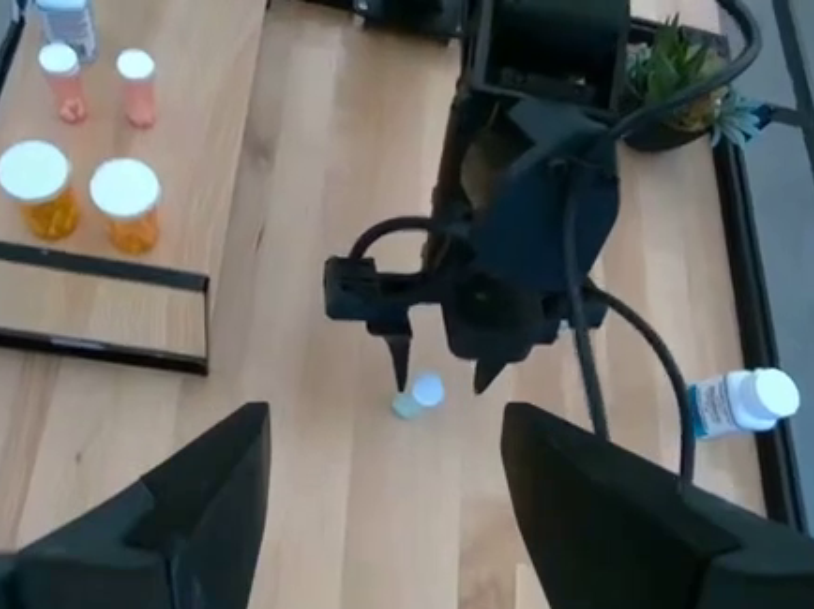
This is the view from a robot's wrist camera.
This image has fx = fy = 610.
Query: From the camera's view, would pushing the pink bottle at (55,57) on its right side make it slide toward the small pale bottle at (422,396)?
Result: No
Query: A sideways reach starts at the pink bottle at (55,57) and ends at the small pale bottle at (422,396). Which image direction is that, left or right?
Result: Right
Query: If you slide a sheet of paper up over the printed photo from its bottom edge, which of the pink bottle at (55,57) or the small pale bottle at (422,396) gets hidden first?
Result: The small pale bottle
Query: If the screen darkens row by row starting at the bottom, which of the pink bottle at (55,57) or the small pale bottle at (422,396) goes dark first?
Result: The small pale bottle
